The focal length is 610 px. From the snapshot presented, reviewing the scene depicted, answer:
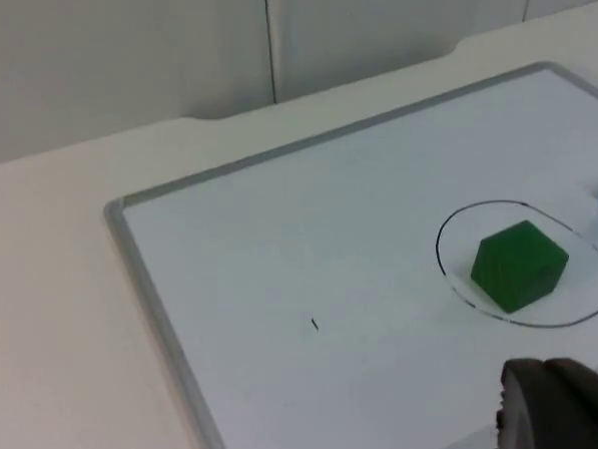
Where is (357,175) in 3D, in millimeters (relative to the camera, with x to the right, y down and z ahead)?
(61, -51, 646)

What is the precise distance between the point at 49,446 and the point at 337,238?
293mm

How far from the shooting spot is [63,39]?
2.059 ft

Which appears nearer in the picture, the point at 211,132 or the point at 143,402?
the point at 143,402

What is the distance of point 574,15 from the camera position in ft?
3.045

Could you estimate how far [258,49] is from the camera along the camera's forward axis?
737mm

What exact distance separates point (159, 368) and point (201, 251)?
0.128 meters

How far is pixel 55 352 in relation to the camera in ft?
1.619

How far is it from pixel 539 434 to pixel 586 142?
663 mm

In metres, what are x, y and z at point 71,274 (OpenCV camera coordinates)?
(-0.204, 0.045, 0.555)

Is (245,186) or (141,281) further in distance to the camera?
(245,186)

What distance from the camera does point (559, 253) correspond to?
49.1 centimetres

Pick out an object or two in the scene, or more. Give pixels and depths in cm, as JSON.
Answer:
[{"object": "green cube", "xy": [518, 265], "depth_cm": 48.4}]

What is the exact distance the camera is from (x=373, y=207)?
608 mm

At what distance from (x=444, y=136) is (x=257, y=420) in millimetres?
397

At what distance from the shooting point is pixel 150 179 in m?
0.653

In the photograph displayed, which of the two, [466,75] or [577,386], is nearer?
[577,386]

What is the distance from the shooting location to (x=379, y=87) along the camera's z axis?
0.783 metres
